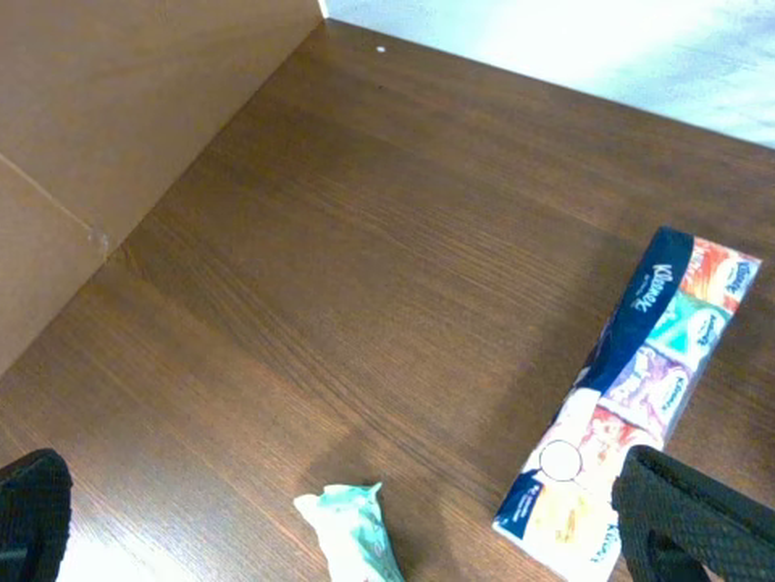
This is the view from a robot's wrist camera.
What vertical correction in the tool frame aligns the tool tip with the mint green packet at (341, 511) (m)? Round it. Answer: down by 0.24 metres
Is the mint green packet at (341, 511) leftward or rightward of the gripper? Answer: left
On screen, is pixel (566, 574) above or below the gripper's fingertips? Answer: below
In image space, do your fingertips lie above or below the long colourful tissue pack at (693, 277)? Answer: below
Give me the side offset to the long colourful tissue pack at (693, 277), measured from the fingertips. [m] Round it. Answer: right by 0.24 metres
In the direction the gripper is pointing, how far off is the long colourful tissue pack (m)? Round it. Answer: 0.28 metres
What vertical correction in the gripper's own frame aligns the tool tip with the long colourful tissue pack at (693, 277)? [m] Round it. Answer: down by 0.09 metres
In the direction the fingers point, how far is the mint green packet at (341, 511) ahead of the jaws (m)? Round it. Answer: 0.20 metres
